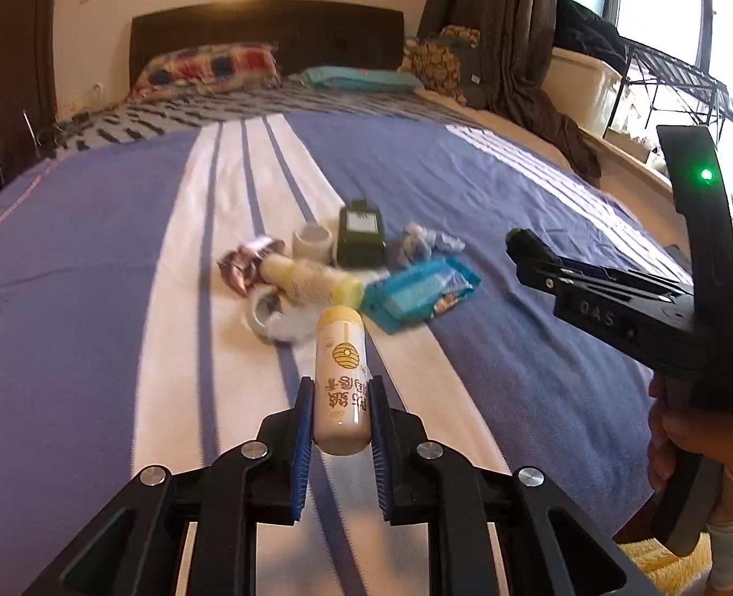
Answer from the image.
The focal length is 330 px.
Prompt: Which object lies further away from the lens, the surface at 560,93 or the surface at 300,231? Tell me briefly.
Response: That would be the surface at 560,93.

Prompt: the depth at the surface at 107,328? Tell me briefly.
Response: Its depth is about 19.5 centimeters.

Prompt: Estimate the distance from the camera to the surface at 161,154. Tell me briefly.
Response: About 48.8 centimeters.

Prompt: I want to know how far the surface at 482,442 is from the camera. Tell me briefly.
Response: I'd estimate 16.7 centimeters.

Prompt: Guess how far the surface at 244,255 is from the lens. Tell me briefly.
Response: 24.4 centimeters.

